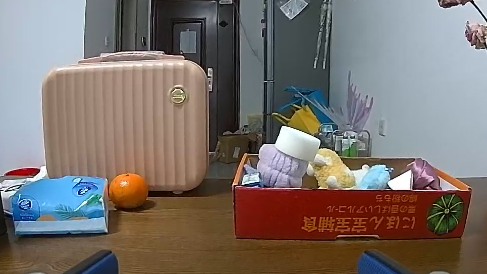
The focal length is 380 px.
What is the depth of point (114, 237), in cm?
47.2
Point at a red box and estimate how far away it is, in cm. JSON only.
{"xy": [265, 213], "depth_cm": 47.0}
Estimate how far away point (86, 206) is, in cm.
46.4
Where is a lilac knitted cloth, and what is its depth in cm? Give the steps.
Position in the image: (279, 170)
Edges: (258, 161), (302, 176)
Apparent size = sqrt((302 - 258)^2 + (176 - 161)^2) = 46 px
Physical size ≈ 6.6 cm
Distance = focal length * physical size / apparent size = 380 * 6.6 / 46 = 54.5 cm
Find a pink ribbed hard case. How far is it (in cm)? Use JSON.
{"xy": [116, 113], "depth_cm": 62.1}
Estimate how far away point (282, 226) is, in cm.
47.2
